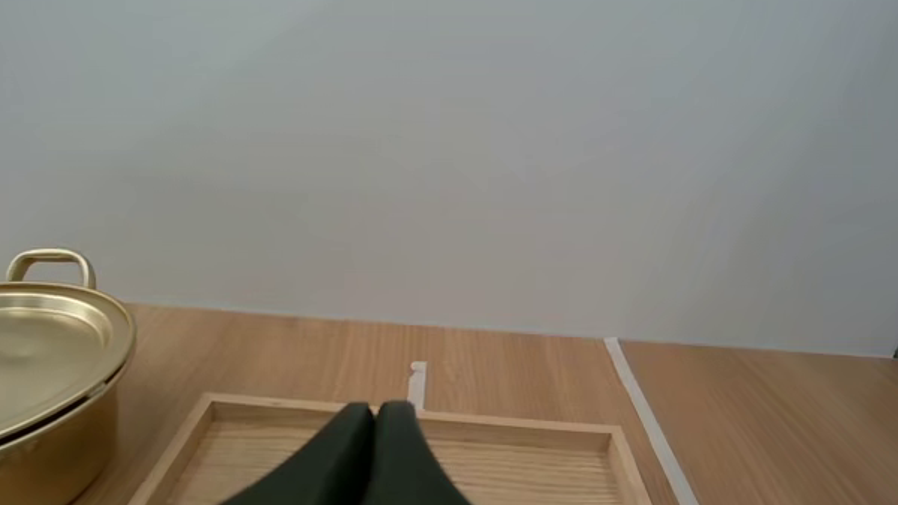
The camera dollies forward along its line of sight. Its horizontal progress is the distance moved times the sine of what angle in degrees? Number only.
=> 68
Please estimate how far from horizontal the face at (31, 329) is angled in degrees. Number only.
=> 11
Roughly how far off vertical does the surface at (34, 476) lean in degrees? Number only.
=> 13
